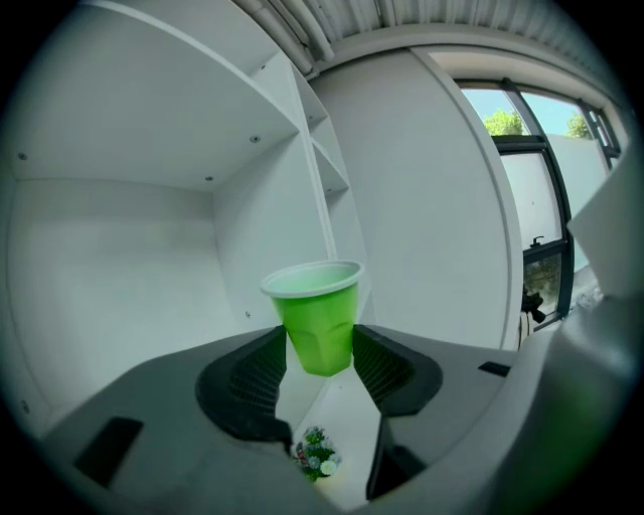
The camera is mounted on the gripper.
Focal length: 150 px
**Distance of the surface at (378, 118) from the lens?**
580 mm

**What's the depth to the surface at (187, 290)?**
214 mm

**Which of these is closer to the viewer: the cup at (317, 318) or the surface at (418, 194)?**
the cup at (317, 318)

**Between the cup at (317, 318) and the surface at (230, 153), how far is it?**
266 mm

